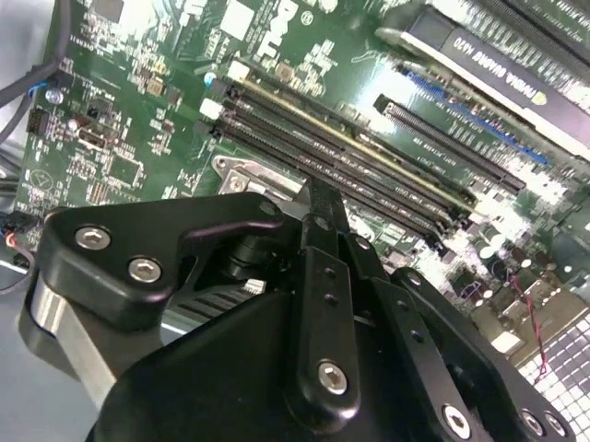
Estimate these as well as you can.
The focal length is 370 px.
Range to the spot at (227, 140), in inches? Around 8 in.
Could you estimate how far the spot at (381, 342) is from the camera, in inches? Around 3 in.
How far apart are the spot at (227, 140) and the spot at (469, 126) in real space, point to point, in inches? Around 5 in.
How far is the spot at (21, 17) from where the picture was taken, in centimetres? Around 18 cm.
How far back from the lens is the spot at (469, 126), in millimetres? Around 189 mm.
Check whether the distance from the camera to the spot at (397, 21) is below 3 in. No.
